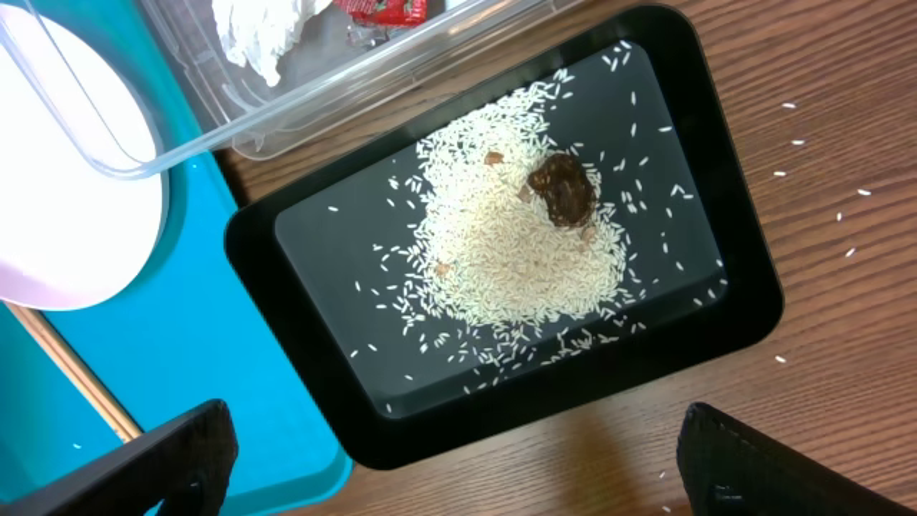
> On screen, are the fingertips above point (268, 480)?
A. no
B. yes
B.
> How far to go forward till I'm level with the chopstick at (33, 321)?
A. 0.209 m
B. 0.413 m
A.
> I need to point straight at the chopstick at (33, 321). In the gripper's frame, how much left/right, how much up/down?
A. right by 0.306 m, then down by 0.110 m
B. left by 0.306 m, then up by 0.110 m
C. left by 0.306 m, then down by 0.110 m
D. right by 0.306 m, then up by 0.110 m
C.
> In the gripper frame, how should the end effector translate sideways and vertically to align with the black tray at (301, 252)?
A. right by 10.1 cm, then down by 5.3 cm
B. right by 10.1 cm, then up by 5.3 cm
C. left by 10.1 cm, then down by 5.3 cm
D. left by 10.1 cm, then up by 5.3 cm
C.
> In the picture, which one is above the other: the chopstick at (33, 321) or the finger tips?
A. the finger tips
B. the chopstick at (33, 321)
B.
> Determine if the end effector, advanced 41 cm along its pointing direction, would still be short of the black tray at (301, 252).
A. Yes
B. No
B.
